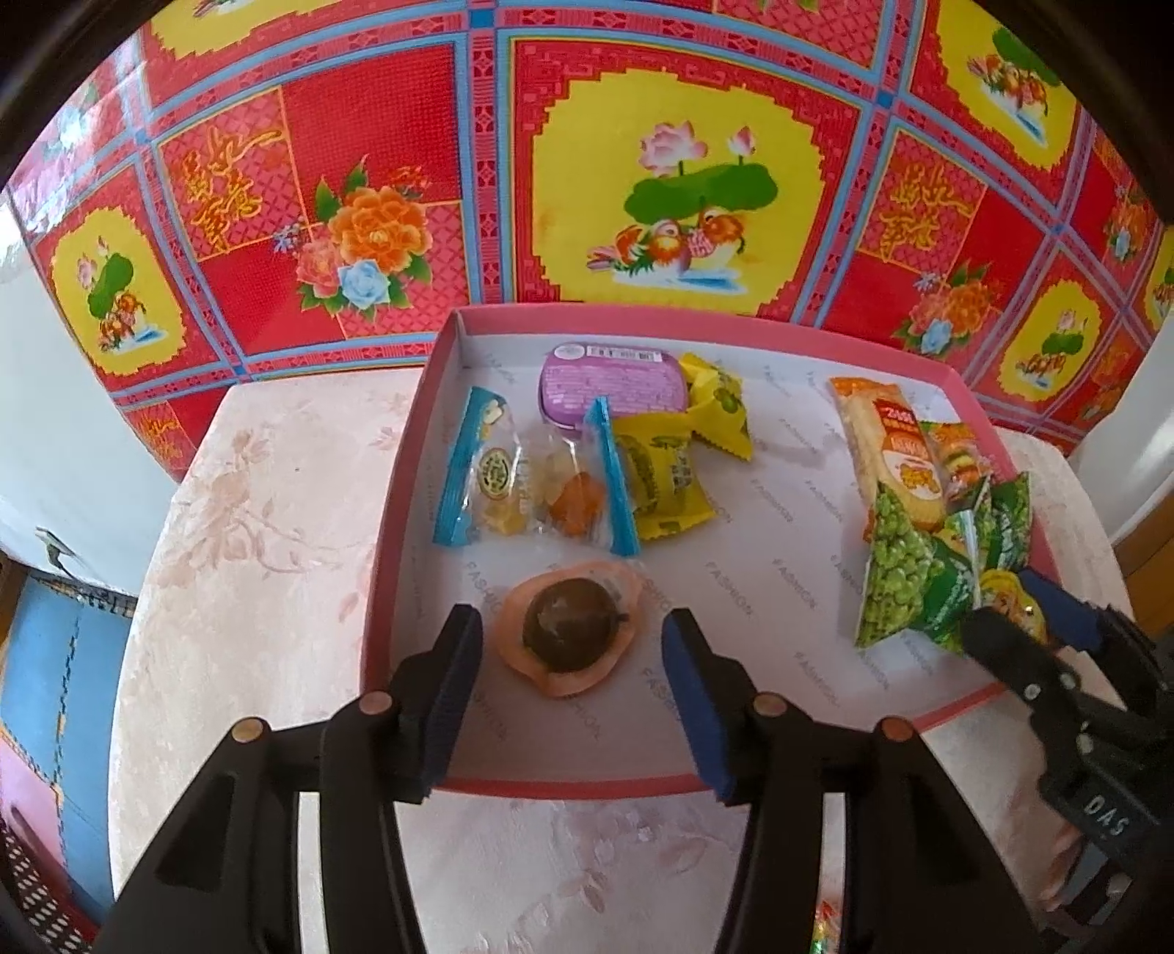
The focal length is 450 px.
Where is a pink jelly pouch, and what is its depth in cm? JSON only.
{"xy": [637, 379], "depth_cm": 17.2}
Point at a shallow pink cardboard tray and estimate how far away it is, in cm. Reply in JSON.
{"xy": [772, 577], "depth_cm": 14.5}
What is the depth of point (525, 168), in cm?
12.8
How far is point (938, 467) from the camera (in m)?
0.158
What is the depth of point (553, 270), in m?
0.166
